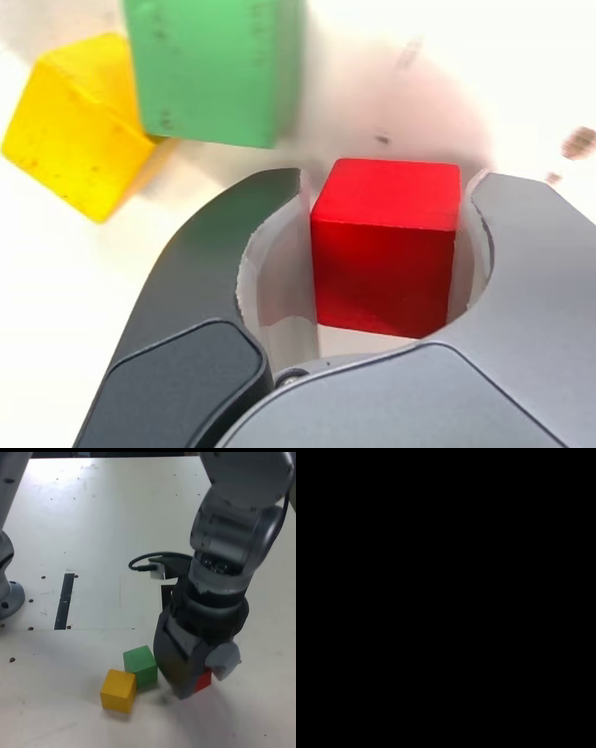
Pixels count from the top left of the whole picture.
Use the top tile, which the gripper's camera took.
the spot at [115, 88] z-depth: 14.0 centimeters
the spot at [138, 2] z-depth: 11.4 centimeters
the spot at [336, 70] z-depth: 15.2 centimeters
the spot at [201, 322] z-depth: 7.6 centimeters
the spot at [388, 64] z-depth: 14.8 centimeters
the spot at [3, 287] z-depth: 24.6 centimeters
